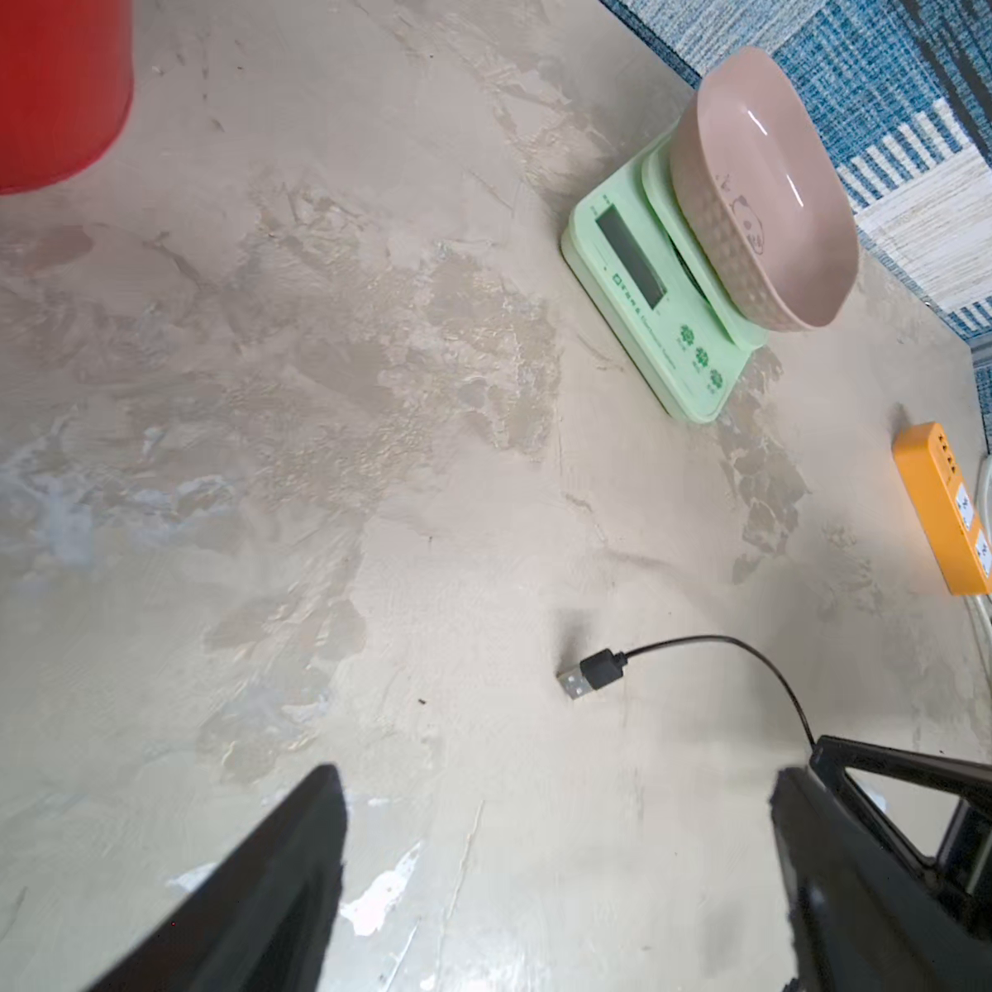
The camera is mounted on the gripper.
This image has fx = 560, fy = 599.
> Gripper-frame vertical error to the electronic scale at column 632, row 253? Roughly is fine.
It's 56 mm up.
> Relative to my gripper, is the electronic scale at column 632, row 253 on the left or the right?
Right!
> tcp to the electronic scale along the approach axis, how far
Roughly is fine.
251 mm ahead.
